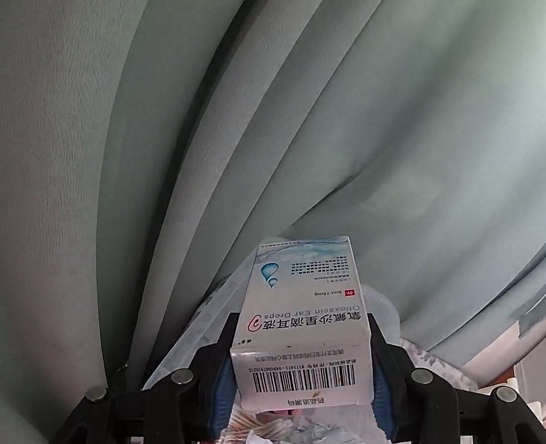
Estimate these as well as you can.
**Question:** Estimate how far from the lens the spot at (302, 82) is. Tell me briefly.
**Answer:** The spot at (302, 82) is at a depth of 311 mm.

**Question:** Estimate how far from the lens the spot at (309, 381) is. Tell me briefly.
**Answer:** The spot at (309, 381) is at a depth of 84 mm.

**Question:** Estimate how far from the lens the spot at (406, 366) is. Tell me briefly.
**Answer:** The spot at (406, 366) is at a depth of 75 mm.

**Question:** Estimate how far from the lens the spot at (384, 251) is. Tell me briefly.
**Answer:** The spot at (384, 251) is at a depth of 461 mm.

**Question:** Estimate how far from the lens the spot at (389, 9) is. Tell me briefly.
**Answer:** The spot at (389, 9) is at a depth of 288 mm.

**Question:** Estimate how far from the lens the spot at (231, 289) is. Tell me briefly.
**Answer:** The spot at (231, 289) is at a depth of 280 mm.

